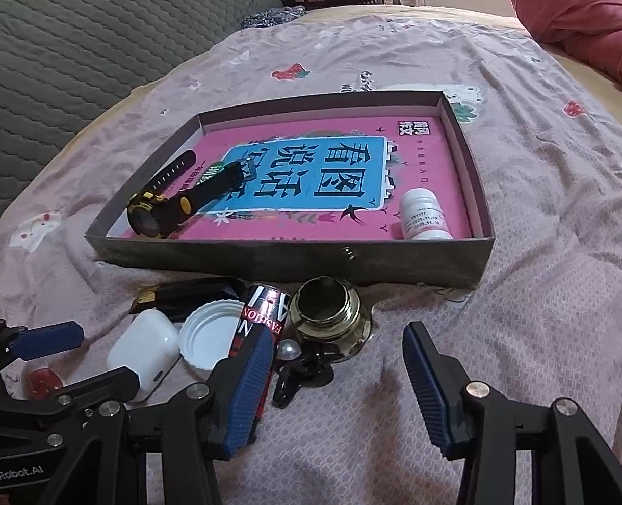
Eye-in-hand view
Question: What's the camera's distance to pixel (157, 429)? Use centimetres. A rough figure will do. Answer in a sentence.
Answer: From the look of it, pixel (157, 429) is 7 cm from the camera.

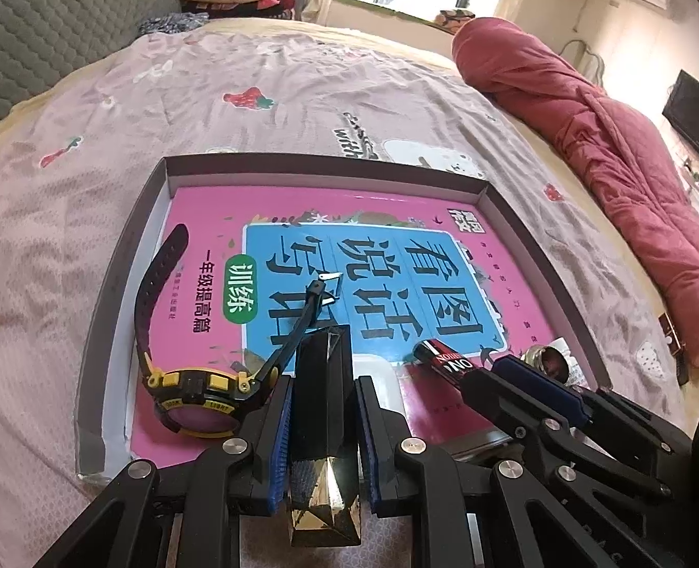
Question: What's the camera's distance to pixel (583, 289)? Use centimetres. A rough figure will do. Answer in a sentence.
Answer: From the look of it, pixel (583, 289) is 28 cm from the camera.

